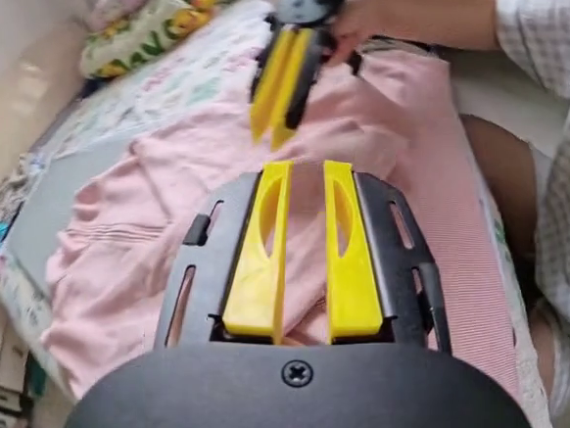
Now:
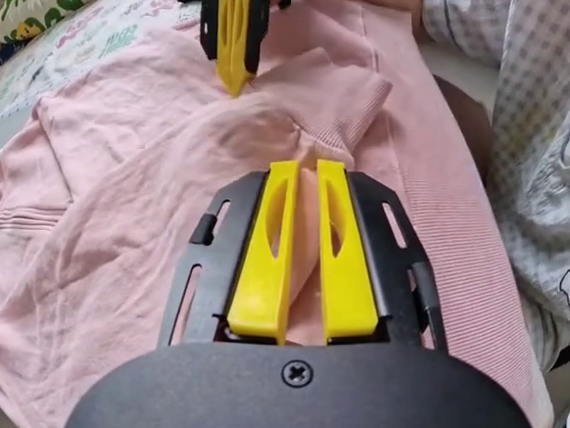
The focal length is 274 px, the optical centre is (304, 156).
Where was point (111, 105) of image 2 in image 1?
[201, 149]
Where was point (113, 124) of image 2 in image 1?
[204, 165]
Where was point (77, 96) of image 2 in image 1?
[170, 138]
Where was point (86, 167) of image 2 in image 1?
[183, 198]
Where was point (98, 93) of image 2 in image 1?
[189, 138]
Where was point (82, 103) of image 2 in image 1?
[176, 145]
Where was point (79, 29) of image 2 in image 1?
[165, 76]
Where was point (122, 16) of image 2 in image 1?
[205, 68]
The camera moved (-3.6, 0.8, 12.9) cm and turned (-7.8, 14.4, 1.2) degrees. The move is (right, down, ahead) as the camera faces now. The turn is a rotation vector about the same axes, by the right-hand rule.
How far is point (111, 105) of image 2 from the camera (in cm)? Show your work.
Same point in image 1: (201, 149)
Lens distortion: too large to triangulate
Depth by eye ~ 53.1 cm
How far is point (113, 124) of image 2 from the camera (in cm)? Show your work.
Same point in image 1: (204, 165)
Lens distortion: too large to triangulate
Depth by eye ~ 48.7 cm
